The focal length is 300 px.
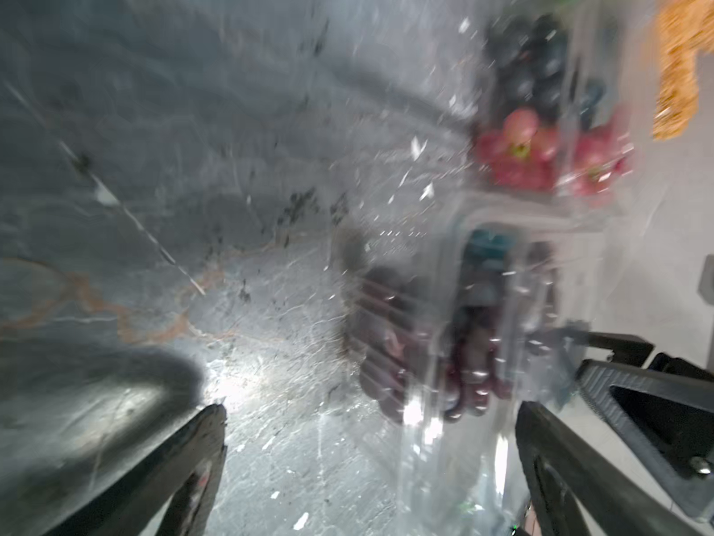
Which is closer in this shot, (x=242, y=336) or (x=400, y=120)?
(x=242, y=336)

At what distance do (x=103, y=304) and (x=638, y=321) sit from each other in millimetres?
722

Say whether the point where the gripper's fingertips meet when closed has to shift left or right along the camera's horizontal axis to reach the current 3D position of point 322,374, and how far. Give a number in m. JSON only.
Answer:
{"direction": "left", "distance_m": 0.021}

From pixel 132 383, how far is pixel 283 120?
8.8cm

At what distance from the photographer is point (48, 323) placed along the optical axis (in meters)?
0.076

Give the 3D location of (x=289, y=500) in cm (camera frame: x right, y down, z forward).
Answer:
(-3.0, 9.7, 13.9)

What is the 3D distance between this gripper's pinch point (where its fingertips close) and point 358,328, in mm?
54

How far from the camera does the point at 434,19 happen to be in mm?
143

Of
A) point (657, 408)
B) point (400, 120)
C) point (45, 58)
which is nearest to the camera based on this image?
point (45, 58)

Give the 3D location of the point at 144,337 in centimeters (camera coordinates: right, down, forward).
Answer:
(-6.0, 1.8, 9.0)

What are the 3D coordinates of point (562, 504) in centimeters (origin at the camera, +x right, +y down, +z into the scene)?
(5.5, 5.9, 7.9)

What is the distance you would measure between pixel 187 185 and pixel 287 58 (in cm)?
5.2

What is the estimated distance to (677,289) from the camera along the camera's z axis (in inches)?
18.65

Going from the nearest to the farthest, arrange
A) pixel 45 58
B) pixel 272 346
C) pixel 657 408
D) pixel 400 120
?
pixel 45 58 < pixel 272 346 < pixel 400 120 < pixel 657 408

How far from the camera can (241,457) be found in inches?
4.67

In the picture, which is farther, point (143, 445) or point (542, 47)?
point (542, 47)

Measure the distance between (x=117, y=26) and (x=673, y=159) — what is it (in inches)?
28.00

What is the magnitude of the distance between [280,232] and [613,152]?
22.5cm

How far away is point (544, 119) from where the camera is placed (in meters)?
0.181

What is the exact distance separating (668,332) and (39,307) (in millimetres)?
739

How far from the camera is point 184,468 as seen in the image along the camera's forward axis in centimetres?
8.0

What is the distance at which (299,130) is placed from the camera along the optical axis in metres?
0.108

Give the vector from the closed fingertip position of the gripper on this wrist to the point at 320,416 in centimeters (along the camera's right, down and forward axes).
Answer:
(-2.2, 1.7, 4.5)

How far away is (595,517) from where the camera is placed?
0.208 feet

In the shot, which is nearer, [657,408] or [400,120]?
[400,120]

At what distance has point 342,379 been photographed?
0.147 meters

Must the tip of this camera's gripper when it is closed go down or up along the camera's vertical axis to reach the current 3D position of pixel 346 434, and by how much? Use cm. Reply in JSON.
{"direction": "down", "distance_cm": 3.3}
